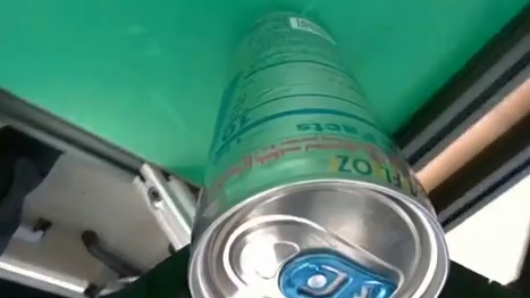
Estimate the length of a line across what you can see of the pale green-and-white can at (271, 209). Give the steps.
Actual span ≈ 4.8 cm
Opposite edges: (189, 260), (388, 139)
Span in the image = √((388 − 189)² + (260 − 139)²) = 233 px
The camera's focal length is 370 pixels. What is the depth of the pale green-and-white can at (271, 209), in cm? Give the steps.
Distance = focal length × actual span / span in the image = 370 × 4.8 / 233 = 7.6 cm
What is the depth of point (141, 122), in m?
0.214
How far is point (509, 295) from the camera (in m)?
0.069
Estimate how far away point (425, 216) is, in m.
0.067
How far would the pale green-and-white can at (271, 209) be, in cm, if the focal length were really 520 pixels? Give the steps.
Distance = focal length × actual span / span in the image = 520 × 4.8 / 233 = 10.7 cm
